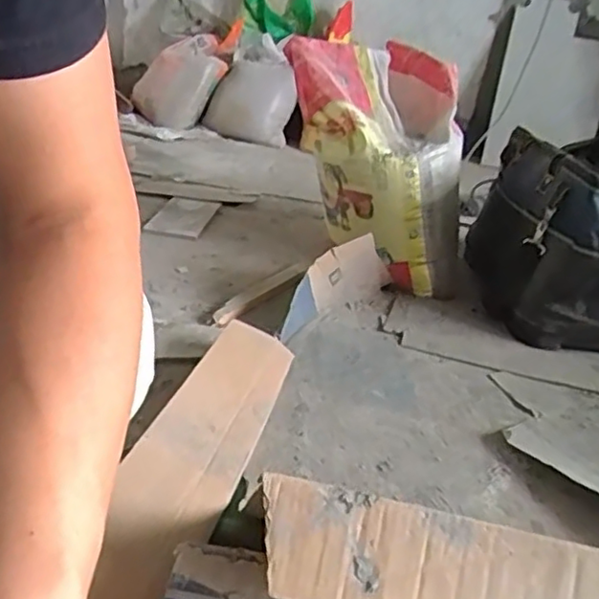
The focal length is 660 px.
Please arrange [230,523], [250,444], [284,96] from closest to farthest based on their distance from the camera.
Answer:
[230,523] < [250,444] < [284,96]

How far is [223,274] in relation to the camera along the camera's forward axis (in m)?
1.31

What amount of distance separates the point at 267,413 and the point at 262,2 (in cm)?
230.1

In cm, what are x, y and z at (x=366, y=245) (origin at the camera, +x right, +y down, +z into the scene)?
(12.1, -9.8, 120.2)

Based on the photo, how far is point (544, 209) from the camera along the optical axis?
117.2 cm

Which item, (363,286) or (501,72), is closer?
(363,286)

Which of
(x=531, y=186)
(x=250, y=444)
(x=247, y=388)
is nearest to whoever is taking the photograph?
(x=250, y=444)

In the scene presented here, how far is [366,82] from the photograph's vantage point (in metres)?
1.39

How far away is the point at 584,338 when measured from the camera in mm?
1211

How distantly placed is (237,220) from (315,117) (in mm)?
407

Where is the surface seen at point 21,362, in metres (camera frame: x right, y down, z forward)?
(-0.130, 0.029, 0.299)

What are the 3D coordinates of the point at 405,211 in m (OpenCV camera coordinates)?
(0.200, -0.167, 1.268)

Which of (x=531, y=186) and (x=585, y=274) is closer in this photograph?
(x=585, y=274)

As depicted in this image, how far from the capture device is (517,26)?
2.49 meters

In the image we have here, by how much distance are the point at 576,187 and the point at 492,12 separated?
1.76 m

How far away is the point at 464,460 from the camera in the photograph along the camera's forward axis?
2.859ft

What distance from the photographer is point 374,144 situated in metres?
1.25

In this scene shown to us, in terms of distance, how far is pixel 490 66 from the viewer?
2.62 meters

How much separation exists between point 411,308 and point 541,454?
438 millimetres

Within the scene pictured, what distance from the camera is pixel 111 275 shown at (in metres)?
0.34

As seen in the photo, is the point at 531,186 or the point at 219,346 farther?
the point at 531,186

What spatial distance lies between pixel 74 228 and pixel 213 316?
77.2 centimetres

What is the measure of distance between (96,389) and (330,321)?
0.88 meters
